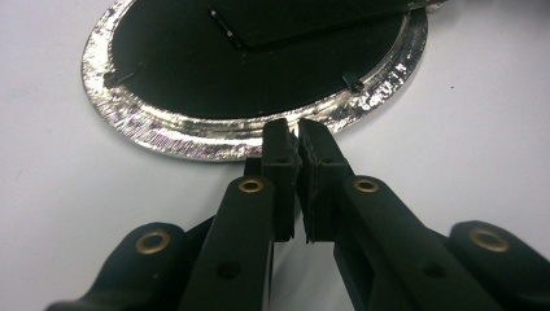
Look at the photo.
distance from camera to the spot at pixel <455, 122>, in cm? About 13.1 centimeters.
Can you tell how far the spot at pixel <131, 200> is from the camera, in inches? About 3.9 inches.
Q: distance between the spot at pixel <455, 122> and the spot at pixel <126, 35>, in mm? About 152 millimeters.
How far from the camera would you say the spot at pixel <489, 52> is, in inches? About 6.1 inches.
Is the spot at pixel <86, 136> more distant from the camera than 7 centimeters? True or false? True.
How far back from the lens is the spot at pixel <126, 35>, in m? About 0.118 meters.
